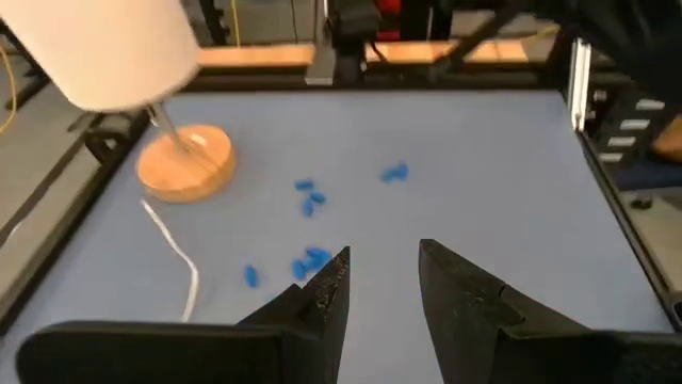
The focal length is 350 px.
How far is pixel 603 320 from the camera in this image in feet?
1.171

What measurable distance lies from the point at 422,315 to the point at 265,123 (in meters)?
0.409

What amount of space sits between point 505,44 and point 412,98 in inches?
11.09

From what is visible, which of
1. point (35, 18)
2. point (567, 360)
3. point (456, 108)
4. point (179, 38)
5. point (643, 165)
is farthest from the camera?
point (643, 165)

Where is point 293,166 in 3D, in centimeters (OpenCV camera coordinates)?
(-7.7, -4.4, 52.8)

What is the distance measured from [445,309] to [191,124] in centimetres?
62.7

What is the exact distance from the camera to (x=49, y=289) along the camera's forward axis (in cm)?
41.6

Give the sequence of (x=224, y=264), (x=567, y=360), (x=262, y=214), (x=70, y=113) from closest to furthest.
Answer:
(x=567, y=360), (x=224, y=264), (x=262, y=214), (x=70, y=113)

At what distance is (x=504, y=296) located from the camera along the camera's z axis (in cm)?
6.9

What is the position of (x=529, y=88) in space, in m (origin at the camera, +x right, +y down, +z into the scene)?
(0.337, -0.196, 0.624)

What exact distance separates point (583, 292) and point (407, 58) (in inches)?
21.12

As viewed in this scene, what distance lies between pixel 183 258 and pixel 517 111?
56.7cm

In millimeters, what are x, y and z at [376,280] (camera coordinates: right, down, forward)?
(38, 98, 401)

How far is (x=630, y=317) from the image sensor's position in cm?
35.8

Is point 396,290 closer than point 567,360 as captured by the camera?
No

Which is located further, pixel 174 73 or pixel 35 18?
pixel 174 73

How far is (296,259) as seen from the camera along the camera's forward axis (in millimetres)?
424

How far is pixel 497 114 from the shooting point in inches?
22.92

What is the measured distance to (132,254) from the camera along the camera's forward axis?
44.3 centimetres

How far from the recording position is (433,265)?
89 mm

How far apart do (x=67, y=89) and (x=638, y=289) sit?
65.6 centimetres

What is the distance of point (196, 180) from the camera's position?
478mm

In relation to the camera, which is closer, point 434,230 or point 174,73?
point 174,73
